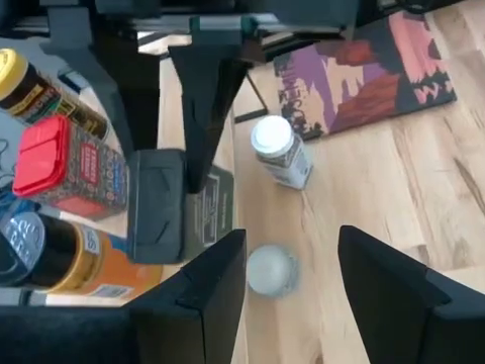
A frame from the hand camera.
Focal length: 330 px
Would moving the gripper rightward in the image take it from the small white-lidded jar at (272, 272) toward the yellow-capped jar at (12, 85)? no
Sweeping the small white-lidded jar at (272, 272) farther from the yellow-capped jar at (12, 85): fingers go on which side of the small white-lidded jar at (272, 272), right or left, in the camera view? left
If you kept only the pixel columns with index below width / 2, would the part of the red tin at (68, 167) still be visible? yes
